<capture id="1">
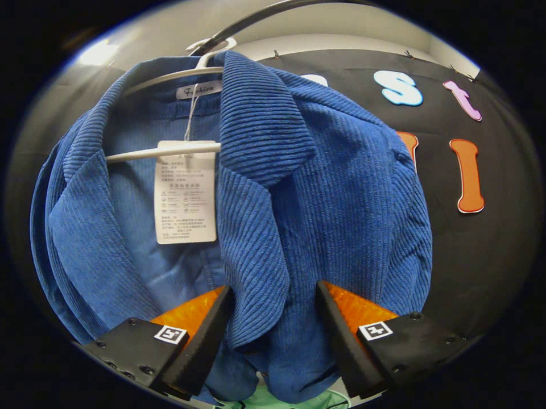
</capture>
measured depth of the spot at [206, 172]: 126 millimeters
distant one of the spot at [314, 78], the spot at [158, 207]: the spot at [314, 78]
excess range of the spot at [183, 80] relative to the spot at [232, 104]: 31 millimeters
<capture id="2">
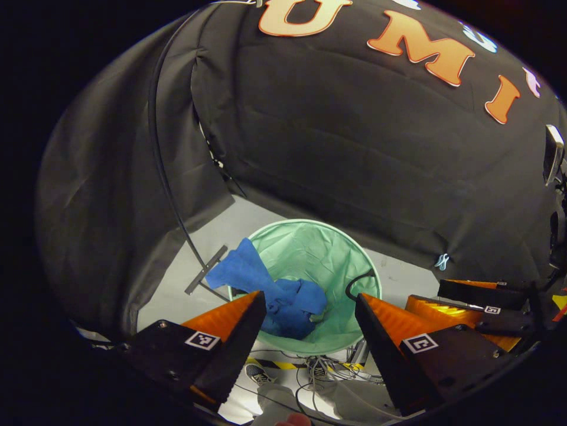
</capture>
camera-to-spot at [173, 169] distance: 643 millimeters
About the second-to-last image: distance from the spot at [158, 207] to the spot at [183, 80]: 141 millimeters
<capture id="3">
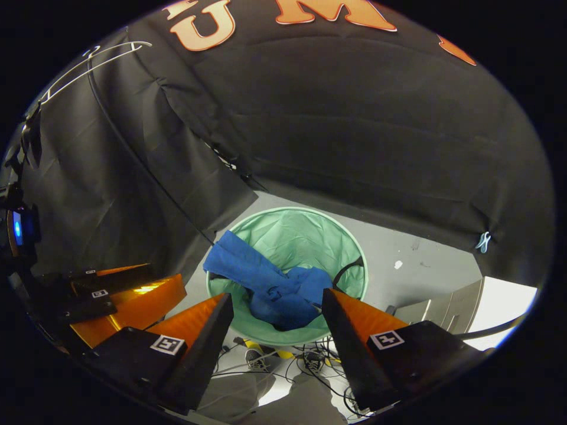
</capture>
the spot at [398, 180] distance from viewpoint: 643 millimeters
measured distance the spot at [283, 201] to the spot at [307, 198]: 125 millimeters
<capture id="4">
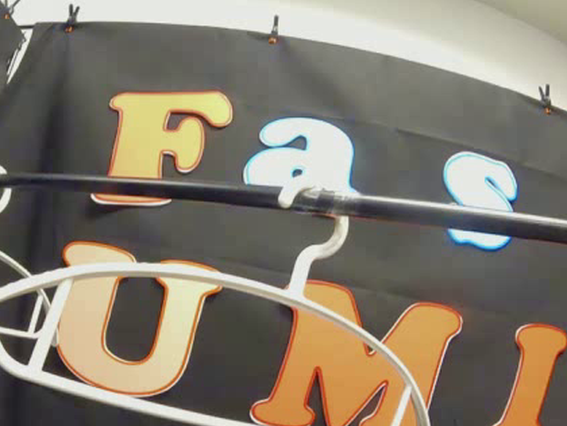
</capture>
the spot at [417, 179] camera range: 906 millimeters
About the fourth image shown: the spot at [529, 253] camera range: 825 millimeters
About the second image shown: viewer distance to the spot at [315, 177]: 734 millimeters
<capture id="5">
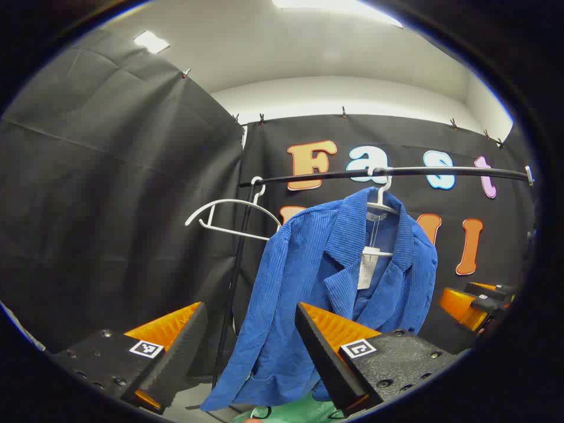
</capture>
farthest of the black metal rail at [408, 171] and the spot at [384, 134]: the spot at [384, 134]
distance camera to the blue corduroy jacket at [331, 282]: 263 millimeters
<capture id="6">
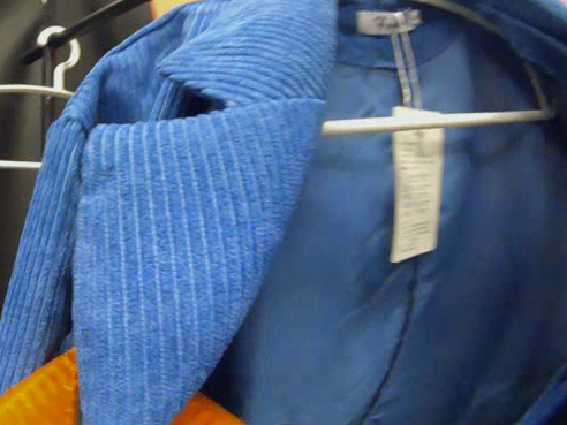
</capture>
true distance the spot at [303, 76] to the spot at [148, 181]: 63 millimeters
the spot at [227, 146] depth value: 98 millimeters
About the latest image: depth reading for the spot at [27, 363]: 96 millimeters
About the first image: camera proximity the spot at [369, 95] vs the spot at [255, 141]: the spot at [255, 141]
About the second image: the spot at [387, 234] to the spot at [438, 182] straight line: 376 millimeters
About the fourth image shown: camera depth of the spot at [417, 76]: 1040 millimeters
